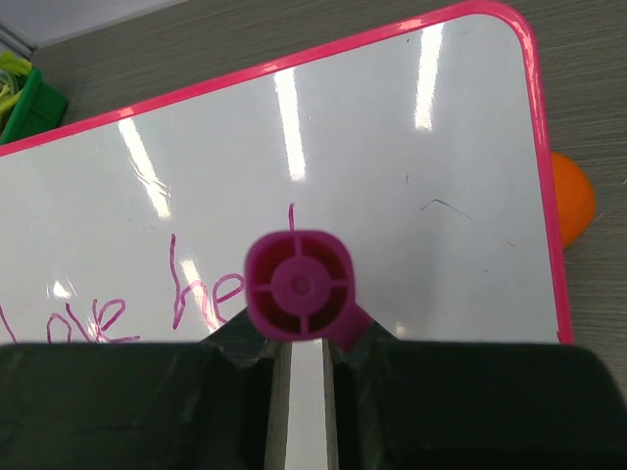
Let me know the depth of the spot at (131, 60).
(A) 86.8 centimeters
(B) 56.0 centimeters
B

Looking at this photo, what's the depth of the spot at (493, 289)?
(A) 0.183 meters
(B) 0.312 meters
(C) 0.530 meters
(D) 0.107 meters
A

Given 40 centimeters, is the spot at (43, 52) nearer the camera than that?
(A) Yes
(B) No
B

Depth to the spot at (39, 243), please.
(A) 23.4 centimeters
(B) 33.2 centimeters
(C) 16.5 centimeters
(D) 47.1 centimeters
A

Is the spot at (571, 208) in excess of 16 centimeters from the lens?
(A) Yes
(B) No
A

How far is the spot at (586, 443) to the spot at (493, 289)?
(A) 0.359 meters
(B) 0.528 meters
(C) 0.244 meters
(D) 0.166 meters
D

